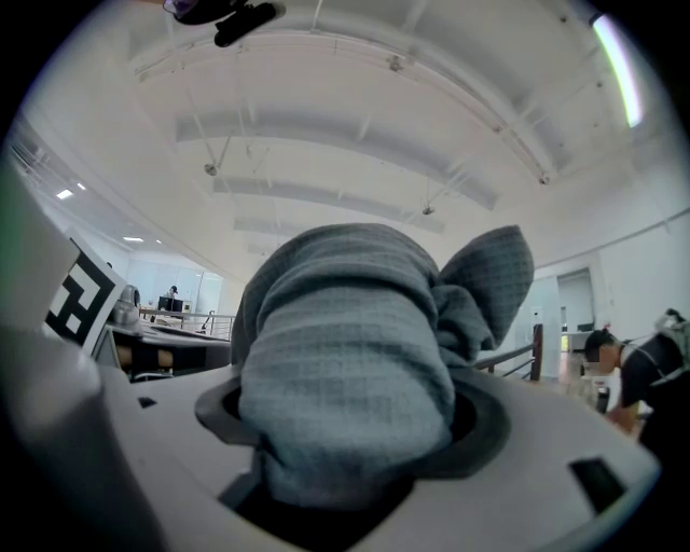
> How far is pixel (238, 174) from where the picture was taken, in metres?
Its depth is about 2.446 metres.
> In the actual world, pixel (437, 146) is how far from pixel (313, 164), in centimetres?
Best guess: 192.7 centimetres.
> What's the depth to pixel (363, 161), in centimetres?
Depth: 223.7 centimetres.
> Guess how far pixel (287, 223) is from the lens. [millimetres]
Estimated at 4111 millimetres.
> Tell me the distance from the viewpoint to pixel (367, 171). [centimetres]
Roughly 245.0 centimetres from the viewpoint.
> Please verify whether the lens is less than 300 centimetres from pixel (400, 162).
yes
